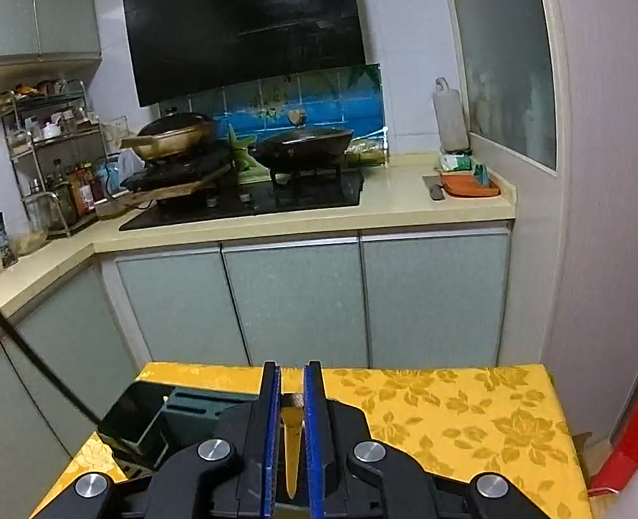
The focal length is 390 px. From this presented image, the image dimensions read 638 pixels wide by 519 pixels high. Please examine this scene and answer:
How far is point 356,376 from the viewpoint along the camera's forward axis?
1.835 feet

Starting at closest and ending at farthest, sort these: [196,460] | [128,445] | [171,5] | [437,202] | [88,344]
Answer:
[196,460], [128,445], [437,202], [88,344], [171,5]

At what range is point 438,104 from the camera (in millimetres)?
1222

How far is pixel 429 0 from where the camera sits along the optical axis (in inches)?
45.38

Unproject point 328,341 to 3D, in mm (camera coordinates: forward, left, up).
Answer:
(1097, -29, -230)

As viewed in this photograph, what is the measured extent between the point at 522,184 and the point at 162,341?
1142 millimetres

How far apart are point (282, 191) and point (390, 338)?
0.55 metres

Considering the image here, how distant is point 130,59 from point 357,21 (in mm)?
940

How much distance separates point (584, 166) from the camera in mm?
556

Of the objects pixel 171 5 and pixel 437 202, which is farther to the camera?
pixel 171 5

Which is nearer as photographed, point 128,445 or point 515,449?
point 128,445

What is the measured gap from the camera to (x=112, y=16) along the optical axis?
1.28 m

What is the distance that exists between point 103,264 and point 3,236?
15.24 inches

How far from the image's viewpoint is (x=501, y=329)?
100.9cm

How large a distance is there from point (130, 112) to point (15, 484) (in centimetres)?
144.2

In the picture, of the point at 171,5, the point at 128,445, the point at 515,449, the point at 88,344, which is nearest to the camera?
the point at 128,445

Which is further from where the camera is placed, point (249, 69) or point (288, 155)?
point (249, 69)

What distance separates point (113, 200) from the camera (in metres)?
1.29

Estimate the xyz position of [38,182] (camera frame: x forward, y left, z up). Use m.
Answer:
(1.164, 1.025, 0.303)

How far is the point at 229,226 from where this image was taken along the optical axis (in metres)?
0.99

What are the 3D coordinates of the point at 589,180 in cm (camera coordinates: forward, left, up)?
(56.2, -47.7, 14.4)

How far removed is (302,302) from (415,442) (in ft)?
2.15

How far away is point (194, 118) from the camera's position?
3.830 feet
